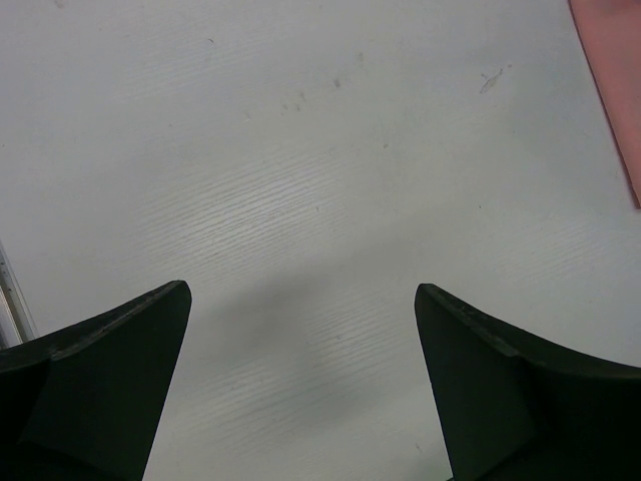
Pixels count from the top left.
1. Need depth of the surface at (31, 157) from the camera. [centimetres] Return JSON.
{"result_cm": 28.0}
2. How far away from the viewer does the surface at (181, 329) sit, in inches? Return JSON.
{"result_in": 5.7}
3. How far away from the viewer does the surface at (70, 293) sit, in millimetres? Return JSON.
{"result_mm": 280}
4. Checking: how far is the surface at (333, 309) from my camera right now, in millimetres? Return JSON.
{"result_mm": 301}
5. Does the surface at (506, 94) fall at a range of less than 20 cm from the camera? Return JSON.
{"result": false}
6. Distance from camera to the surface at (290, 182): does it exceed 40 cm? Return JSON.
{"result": false}
